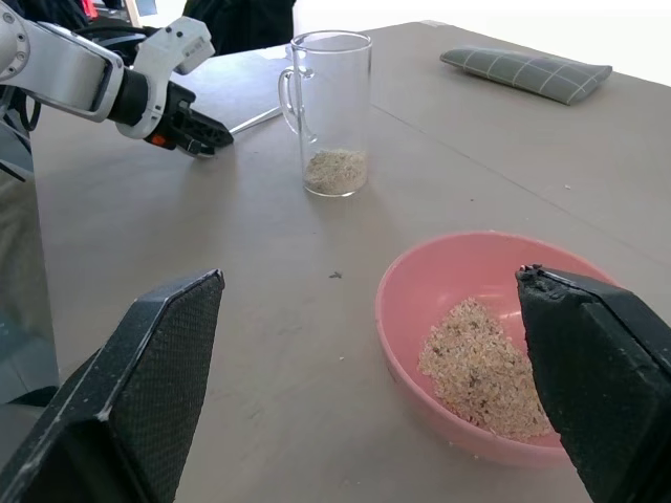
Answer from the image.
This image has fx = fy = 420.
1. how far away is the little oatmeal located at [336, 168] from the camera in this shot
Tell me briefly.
It's about 38.1 cm away.
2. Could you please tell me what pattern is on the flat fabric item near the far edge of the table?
A light grid of crossing lines
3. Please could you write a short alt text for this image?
Robot gripper fingers near a pink bowl of grainy material on a gray table, with a glass mug and a second robot arm behind.
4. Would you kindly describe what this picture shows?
A gray table holds a pink bowl and a clear glass mug, each containing some beige grainy material, with a gray fabric item further back, another robot arm holding a thin utensil at the upper left, and dark gripper fingers in the foreground.
